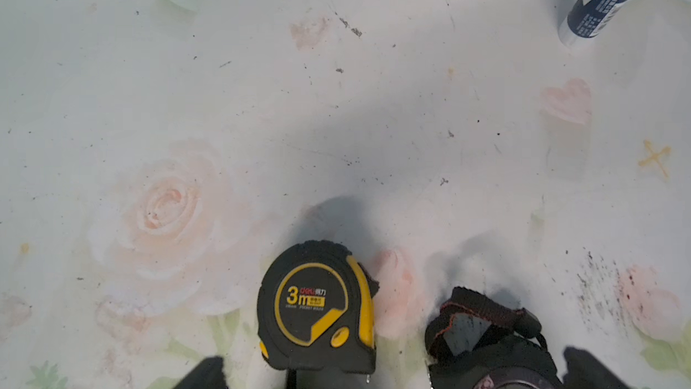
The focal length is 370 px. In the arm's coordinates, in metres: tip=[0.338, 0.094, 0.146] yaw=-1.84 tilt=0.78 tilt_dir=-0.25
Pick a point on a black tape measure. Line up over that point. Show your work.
Black tape measure: at (496, 387)
Going straight down, the gripper lands at: (391, 323)
Offset right in the image: about 0.050 m
Offset up in the image: about -0.021 m
Image right, in the arm's axes = (cos(yaw), sin(yaw)) = (cos(-1.84), sin(-1.84)) = (-0.266, -0.964)
Image up, in the arm's axes = (-sin(yaw), cos(yaw)) = (0.964, -0.266)
Move = offset right * image right + offset up * image up = 0.050 * (-0.266, -0.964) + (-0.021) * (0.964, -0.266) = (-0.034, -0.043) m
Goal = tip + move = (0.338, 0.094) + (-0.034, -0.043) = (0.304, 0.051) m
Length of the move = sqrt((-0.034)^2 + (-0.043)^2) = 0.055 m
Lined up before moving (within 0.02 m)? 0.055 >= 0.02, so no
